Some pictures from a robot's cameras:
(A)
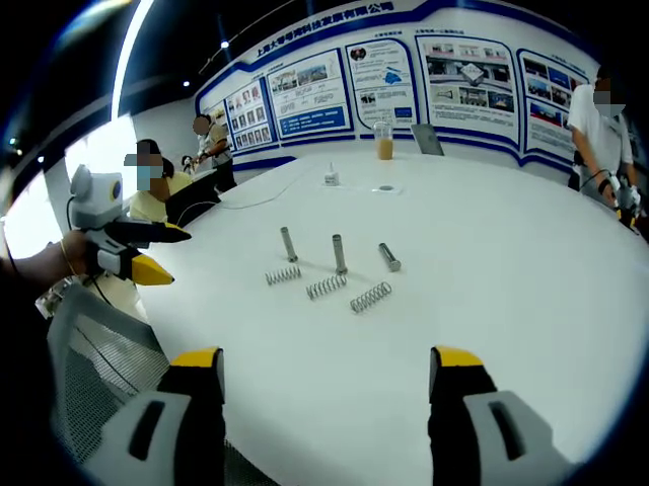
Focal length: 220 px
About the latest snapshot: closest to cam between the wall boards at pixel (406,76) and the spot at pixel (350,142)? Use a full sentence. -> Between the wall boards at pixel (406,76) and the spot at pixel (350,142), the lens is nearest to the wall boards at pixel (406,76).
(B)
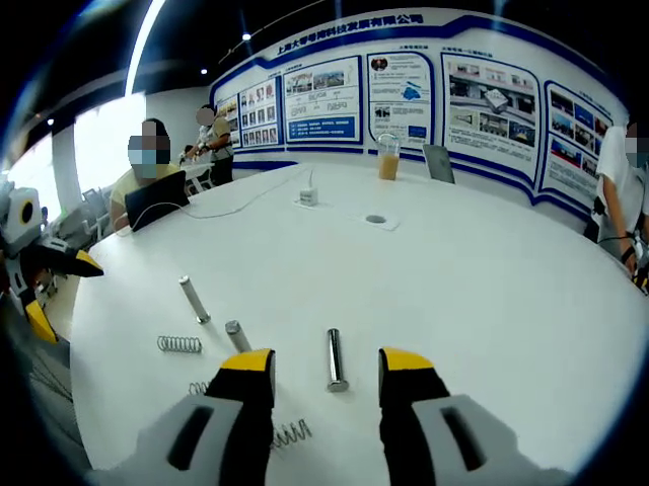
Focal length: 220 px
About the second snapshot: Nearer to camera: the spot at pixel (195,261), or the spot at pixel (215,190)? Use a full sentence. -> Of the spot at pixel (195,261) and the spot at pixel (215,190), the lower depth value goes to the spot at pixel (195,261).
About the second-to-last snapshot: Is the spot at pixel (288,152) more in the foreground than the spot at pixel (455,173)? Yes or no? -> no
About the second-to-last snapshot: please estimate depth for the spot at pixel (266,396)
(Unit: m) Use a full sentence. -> Looking through the camera, the spot at pixel (266,396) is about 0.16 m away.
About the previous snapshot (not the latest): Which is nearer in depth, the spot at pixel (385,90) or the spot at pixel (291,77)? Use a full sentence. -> Comparing the spot at pixel (385,90) and the spot at pixel (291,77), the smaller distance from the camera belongs to the spot at pixel (385,90).
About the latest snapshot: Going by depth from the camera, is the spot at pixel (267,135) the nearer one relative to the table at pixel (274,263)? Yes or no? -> no
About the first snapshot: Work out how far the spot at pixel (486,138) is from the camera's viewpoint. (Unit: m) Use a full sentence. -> From the lens, the spot at pixel (486,138) is about 1.39 m away.
